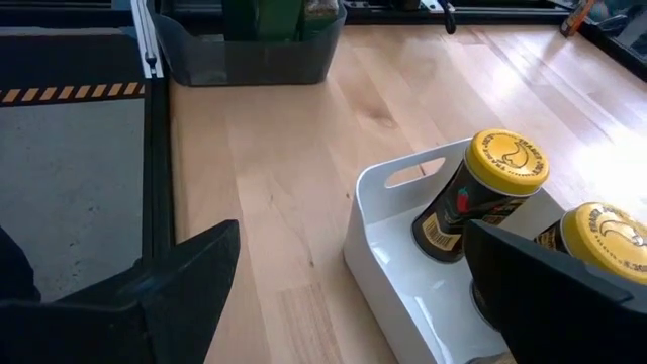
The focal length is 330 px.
| end effector to the yellow-capped spice jar located at (501, 172) axial | 3 inches |
| TCP lateral offset to the yellow-capped spice jar located at (501, 172) | 4 inches right |
